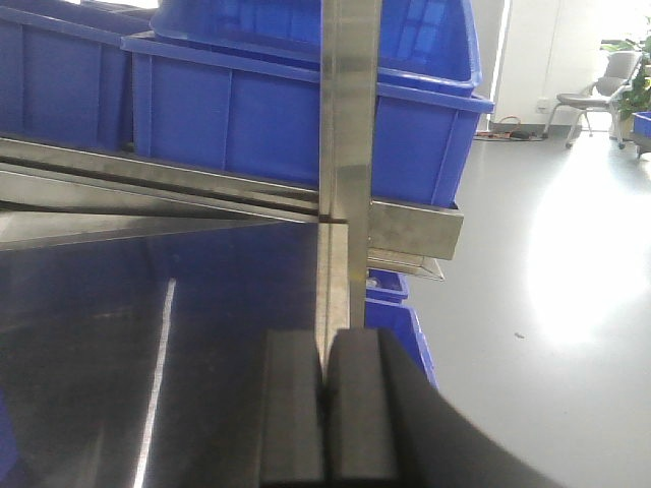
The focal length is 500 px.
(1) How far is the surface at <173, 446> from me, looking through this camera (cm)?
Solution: Looks like 27.7 centimetres.
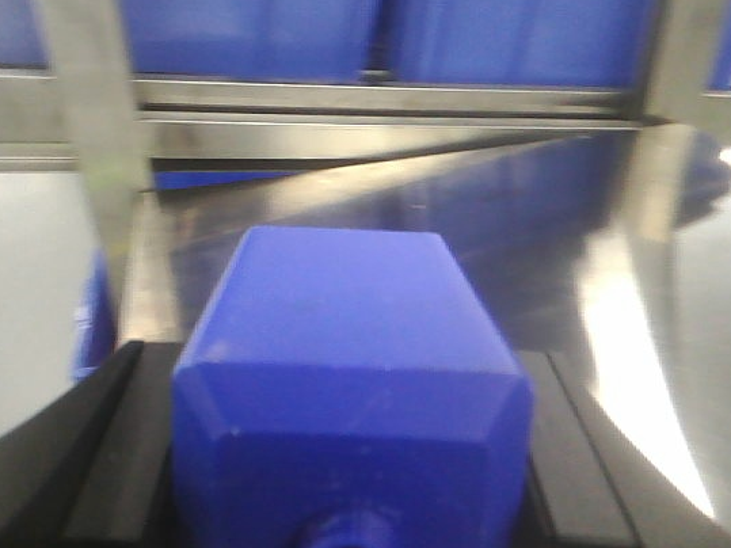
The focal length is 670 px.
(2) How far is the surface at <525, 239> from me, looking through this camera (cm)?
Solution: Looks like 55.7 centimetres.
